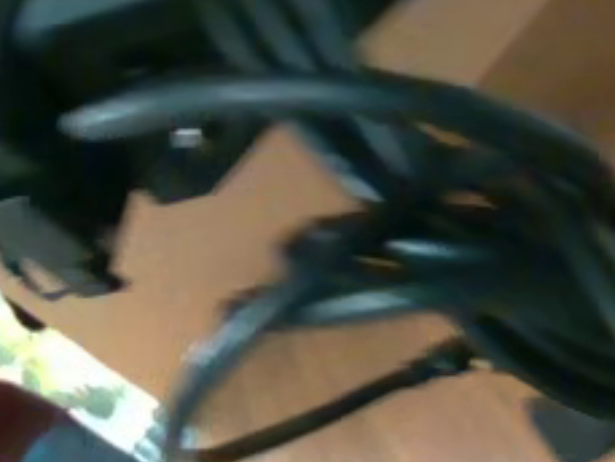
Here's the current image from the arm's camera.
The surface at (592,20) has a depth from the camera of 856 millimeters.
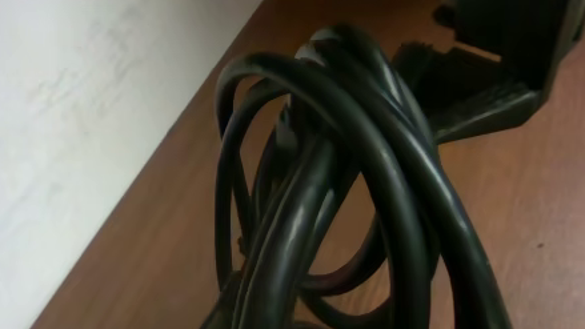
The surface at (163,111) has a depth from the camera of 721 millimeters.
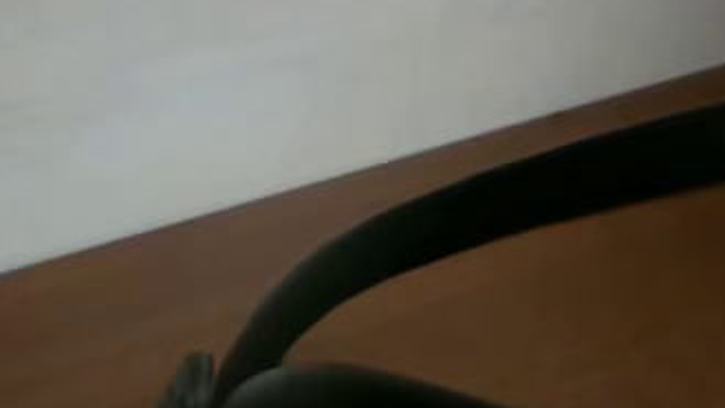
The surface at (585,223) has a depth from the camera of 592 millimeters.
